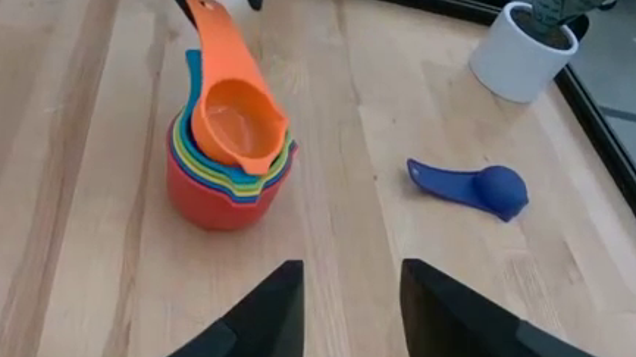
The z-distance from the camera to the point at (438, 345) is 0.08 meters.
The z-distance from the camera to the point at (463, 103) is 0.53 meters.
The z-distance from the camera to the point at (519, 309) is 0.38 meters.
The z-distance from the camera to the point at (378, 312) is 0.33 meters.
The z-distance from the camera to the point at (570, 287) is 0.41 meters.
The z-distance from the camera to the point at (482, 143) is 0.50 meters.
